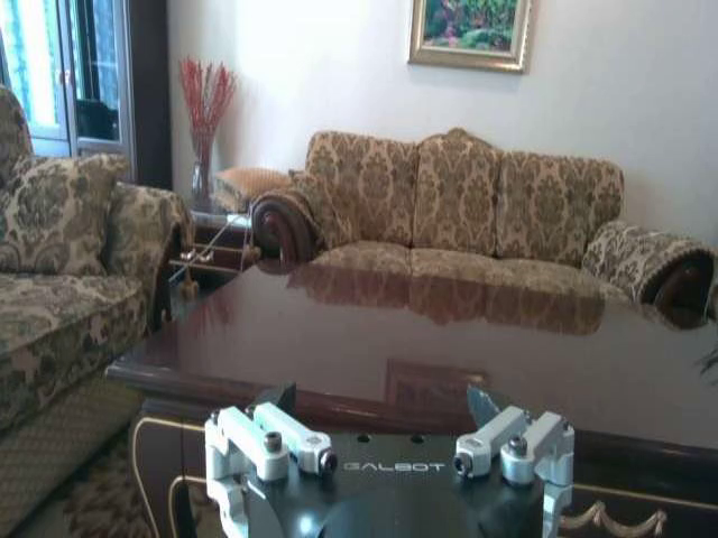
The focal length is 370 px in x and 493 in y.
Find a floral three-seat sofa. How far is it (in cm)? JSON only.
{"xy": [471, 214], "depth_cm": 237.7}
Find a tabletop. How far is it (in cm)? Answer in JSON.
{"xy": [449, 360], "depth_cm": 86.1}
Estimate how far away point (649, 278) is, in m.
1.719
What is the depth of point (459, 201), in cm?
238.6
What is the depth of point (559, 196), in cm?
229.8
